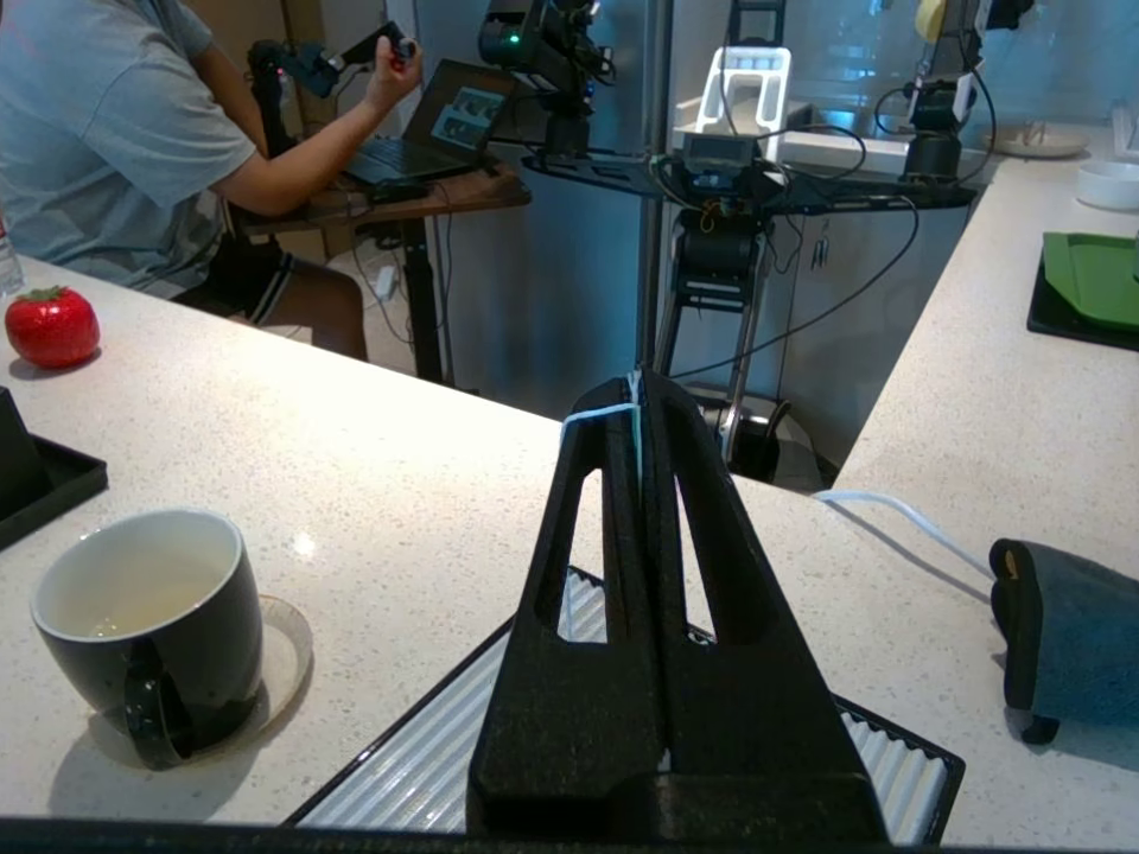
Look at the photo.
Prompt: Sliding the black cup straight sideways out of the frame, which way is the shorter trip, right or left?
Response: Left.

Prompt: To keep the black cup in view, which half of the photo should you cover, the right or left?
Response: Right.

